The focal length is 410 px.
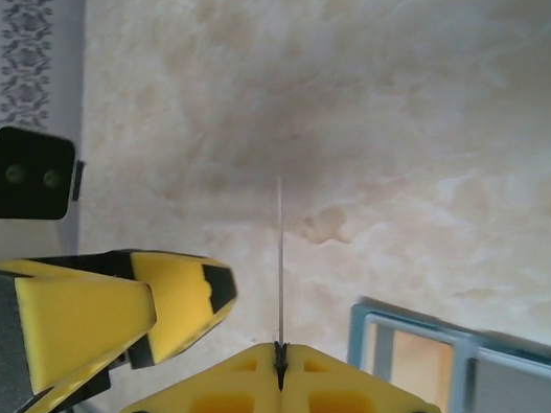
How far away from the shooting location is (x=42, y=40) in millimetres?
702

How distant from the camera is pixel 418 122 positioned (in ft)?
0.841

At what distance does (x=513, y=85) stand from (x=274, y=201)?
192 millimetres

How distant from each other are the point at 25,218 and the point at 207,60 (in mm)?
284

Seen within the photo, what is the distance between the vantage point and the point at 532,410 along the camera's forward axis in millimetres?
195

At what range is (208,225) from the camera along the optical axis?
414 mm

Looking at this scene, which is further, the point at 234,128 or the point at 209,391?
the point at 234,128

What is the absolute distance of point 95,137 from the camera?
2.088ft

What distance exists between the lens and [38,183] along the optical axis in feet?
0.640

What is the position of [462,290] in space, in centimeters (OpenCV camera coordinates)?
(10.7, 4.8, 23.3)

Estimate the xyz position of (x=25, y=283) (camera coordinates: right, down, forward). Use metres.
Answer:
(-0.076, 0.024, 0.124)

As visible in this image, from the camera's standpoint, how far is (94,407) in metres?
0.612

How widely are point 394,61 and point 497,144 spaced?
0.291 feet

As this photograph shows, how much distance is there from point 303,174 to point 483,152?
5.31 inches

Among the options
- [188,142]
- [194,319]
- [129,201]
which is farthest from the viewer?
[129,201]

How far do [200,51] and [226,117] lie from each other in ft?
0.301

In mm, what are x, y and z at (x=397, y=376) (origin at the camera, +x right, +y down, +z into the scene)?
(75, 105, 249)

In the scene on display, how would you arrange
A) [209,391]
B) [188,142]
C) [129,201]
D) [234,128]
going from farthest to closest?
1. [129,201]
2. [188,142]
3. [234,128]
4. [209,391]

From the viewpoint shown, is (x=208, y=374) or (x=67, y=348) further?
(x=67, y=348)

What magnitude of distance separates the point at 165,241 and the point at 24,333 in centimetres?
35.3

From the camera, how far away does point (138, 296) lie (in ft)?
0.443

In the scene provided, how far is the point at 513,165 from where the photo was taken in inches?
8.51
